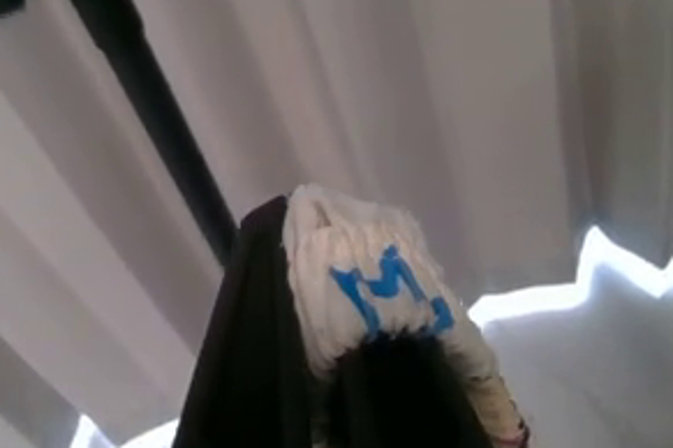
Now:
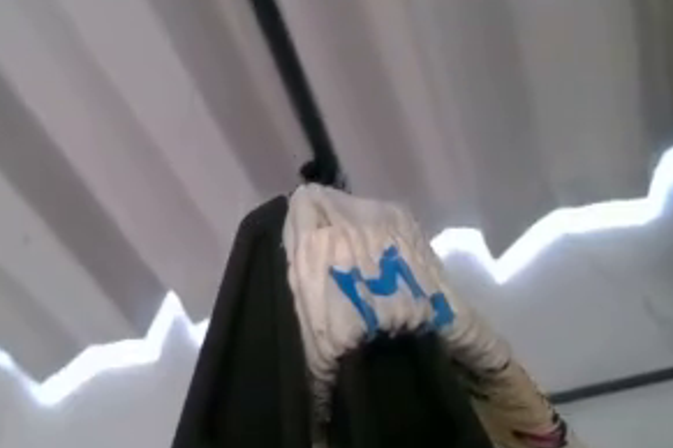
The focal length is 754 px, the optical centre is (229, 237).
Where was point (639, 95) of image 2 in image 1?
[566, 191]
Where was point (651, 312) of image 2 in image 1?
[592, 405]
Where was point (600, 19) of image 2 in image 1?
[528, 123]
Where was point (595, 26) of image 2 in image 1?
[524, 130]
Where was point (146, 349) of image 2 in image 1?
out of view
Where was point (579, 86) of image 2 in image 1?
[508, 186]
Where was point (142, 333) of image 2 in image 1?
out of view
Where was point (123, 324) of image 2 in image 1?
out of view
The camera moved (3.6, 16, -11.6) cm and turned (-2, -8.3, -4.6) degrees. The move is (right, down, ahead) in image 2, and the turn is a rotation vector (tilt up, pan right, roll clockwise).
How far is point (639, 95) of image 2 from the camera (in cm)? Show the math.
In image 1: (566, 191)
Lens distortion: small
With the camera's turn undone = (566, 191) rotated by (2, 8.3, 4.6) degrees = (712, 194)
Parallax in y = 194 - 95 = 99 px
Pixels from centre = 194 - 237 = -43 px
Depth = (focal length · move down - pixels from centre · move ahead) / parallax = (754 · 16 - (-43) · (-11.6)) / 99 = (12064 - 498.8) / 99 = 11565.2 / 99 = 116.8 cm
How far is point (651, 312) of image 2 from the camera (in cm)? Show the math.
In image 1: (592, 405)
Lens distortion: small
With the camera's turn undone = (592, 405) rotated by (2, 8.3, 4.6) degrees = (718, 426)
Parallax in y = 426 - 312 = 114 px
Pixels from centre = 426 - 237 = 189 px
Depth = (focal length · move down - pixels from centre · move ahead) / parallax = (754 · 16 - 189 · (-11.6)) / 114 = (12064 - (-2192.4)) / 114 = 14256.4 / 114 = 125.1 cm
